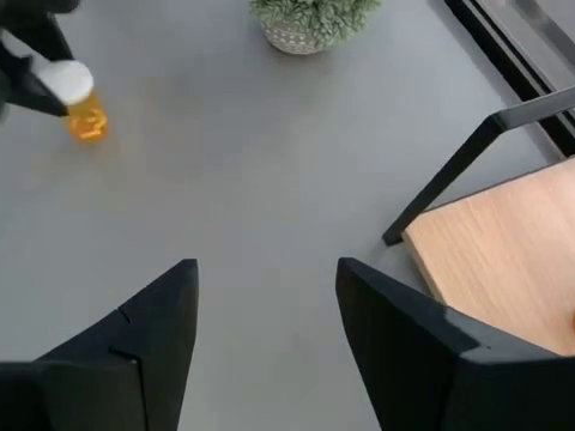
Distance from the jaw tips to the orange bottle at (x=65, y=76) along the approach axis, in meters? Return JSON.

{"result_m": 0.254}

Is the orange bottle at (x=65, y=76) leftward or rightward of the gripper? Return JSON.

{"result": "left"}

